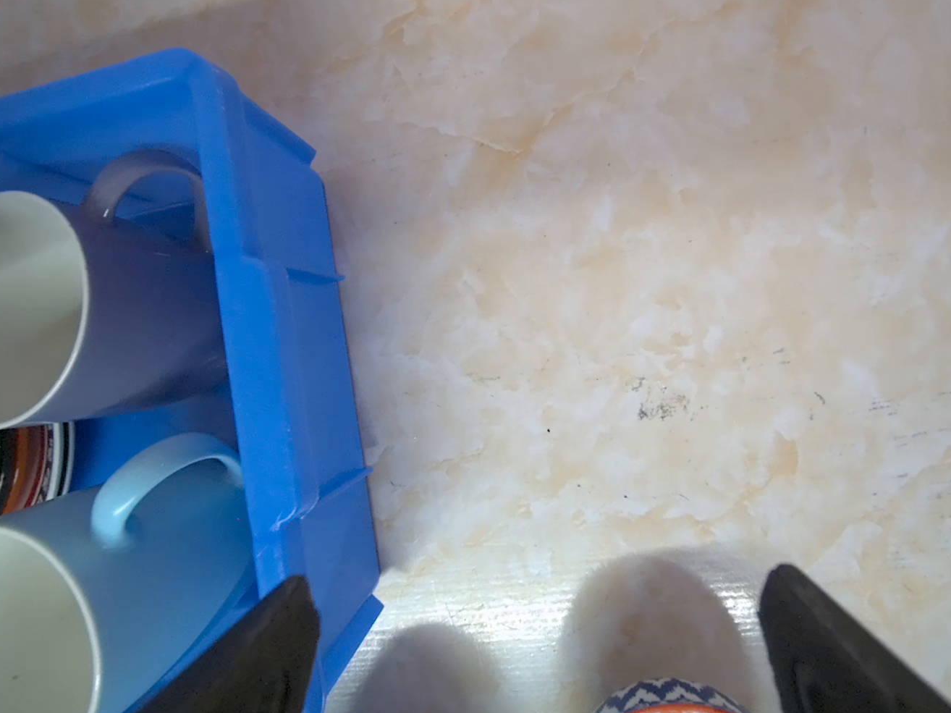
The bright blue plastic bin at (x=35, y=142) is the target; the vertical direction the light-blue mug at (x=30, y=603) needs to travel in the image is up.
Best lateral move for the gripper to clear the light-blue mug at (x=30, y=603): right.
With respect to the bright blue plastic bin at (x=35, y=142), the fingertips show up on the right side of the frame.
